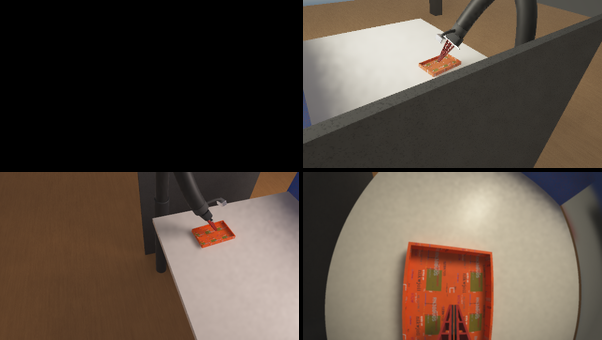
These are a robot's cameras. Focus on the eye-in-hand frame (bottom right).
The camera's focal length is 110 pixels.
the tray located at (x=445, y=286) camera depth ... 15.0 cm
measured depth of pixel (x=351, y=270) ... 12.0 cm
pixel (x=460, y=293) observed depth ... 15.3 cm
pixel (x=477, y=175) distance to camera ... 24.9 cm
